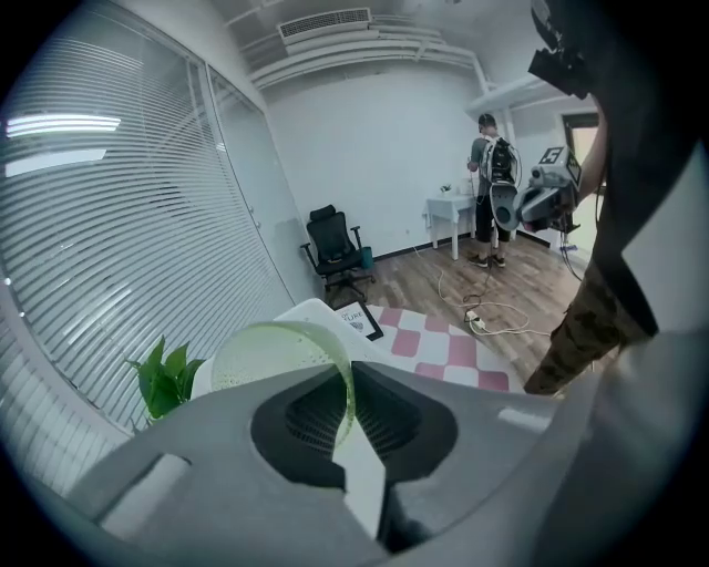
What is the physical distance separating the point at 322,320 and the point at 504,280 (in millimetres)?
2047

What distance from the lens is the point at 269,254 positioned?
1.067 meters

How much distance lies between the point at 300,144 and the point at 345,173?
2.251 feet

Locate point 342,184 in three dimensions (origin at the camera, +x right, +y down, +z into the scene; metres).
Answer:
(-0.124, -1.284, 2.018)

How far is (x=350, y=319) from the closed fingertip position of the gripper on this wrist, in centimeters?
43.6

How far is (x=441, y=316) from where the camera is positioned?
54.10 inches

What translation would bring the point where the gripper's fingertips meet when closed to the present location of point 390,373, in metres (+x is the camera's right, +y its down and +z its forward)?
(0.012, -0.004, -0.028)

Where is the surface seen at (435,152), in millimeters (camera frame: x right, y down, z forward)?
(1193, -1852, 1888)

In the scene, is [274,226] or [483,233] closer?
[274,226]

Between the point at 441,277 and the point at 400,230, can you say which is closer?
the point at 441,277

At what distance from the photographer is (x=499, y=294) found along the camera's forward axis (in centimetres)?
133.2

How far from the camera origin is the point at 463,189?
2.028 meters

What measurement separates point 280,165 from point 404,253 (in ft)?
6.997

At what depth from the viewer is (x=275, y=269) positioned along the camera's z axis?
109.7 cm

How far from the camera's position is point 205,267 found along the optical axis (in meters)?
0.533

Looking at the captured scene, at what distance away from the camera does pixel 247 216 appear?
35.06 inches

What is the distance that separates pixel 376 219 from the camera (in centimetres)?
228.2

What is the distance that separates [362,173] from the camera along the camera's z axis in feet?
6.493

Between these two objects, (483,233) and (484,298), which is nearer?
(484,298)

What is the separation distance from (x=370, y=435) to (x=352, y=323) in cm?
44.4

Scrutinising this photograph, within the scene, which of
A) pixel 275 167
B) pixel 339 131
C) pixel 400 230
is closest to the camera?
pixel 275 167

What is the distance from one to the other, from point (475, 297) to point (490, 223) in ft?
2.871

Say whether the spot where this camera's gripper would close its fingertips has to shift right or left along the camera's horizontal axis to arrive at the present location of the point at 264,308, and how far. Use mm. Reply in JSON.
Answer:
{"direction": "left", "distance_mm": 497}

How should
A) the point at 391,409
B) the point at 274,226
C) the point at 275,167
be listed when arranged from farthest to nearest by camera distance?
the point at 275,167 → the point at 274,226 → the point at 391,409

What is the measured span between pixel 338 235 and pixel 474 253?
6.282 feet

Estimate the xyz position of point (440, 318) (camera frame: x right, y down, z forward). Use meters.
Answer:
(0.774, 0.324, 1.354)

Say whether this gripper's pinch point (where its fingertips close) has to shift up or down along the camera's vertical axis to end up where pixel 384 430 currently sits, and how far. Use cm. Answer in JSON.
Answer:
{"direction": "down", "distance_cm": 2.4}
